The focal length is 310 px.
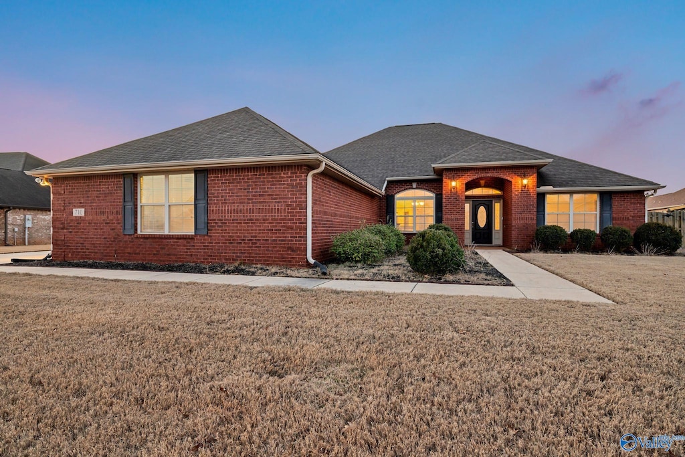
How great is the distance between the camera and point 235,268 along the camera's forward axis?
7586mm

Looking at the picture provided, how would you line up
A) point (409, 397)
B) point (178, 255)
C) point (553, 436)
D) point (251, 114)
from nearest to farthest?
point (553, 436), point (409, 397), point (178, 255), point (251, 114)

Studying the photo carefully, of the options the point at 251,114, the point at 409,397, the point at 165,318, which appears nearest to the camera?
the point at 409,397

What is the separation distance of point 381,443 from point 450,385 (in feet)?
2.61

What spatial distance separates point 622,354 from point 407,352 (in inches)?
69.8

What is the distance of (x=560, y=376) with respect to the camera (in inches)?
87.3

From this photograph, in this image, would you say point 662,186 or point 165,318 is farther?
point 662,186

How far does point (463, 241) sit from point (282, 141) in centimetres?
847

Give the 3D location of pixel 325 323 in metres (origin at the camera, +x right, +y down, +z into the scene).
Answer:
(-0.19, 1.05, 3.41)

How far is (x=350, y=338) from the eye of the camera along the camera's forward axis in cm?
297

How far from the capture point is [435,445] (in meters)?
1.50

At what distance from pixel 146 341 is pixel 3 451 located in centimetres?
138

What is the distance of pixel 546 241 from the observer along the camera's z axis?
12008 mm

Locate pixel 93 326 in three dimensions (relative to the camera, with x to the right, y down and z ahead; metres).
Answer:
(-2.64, 1.04, 3.26)

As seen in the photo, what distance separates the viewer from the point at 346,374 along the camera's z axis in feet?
7.39

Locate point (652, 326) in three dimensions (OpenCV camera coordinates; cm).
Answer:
(332, 105, 330)

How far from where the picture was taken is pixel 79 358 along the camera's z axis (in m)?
2.49

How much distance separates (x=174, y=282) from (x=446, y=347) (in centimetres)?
531

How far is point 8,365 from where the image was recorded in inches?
93.1

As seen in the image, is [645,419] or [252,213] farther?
[252,213]

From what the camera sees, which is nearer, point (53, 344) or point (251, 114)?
point (53, 344)

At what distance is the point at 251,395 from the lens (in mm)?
1955

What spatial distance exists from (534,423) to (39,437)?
8.56 feet
